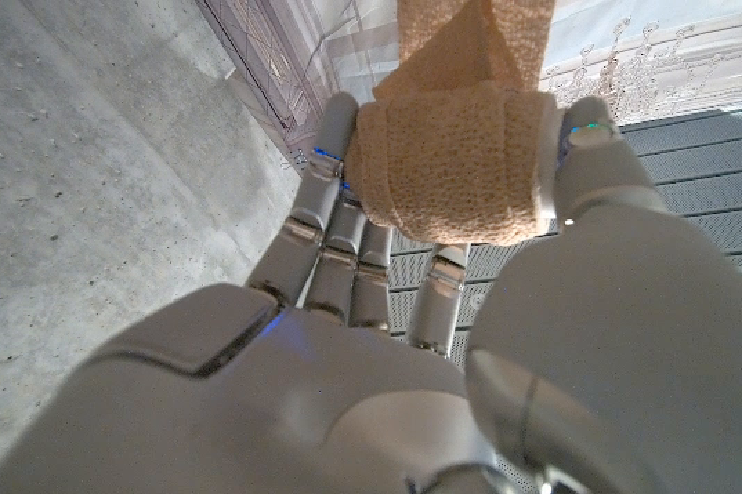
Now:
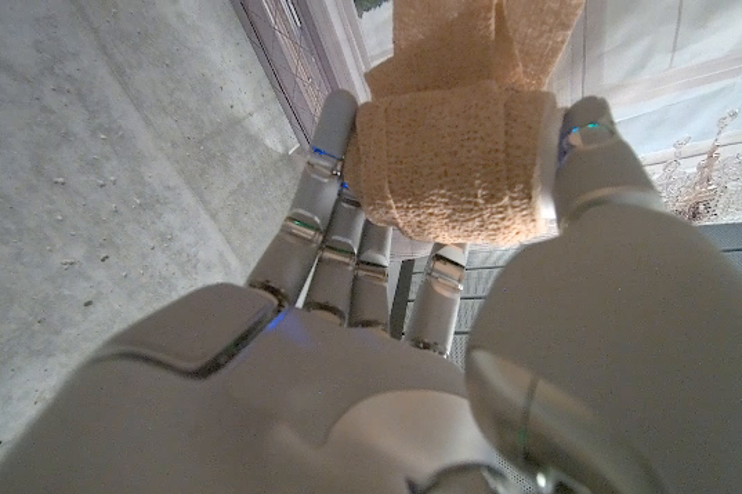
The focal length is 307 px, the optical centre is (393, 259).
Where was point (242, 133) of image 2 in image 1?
[170, 57]
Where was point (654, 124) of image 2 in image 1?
[565, 32]
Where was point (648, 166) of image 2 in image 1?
[561, 74]
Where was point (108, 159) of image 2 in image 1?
[32, 90]
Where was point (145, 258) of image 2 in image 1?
[99, 193]
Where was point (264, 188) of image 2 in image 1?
[206, 118]
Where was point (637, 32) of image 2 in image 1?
out of view
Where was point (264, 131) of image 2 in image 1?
[194, 54]
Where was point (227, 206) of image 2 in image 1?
[170, 138]
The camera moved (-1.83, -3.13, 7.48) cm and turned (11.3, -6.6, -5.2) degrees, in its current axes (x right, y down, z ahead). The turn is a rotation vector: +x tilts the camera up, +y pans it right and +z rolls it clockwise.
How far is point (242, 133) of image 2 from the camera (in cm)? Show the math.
In image 1: (170, 57)
Lens distortion: small, but non-square pixels can throw off triangulation
Depth by eye ≈ 67.1 cm
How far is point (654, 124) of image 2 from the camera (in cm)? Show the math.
In image 1: (565, 32)
Lens distortion: small, but non-square pixels can throw off triangulation
Depth by eye ≈ 46.6 cm
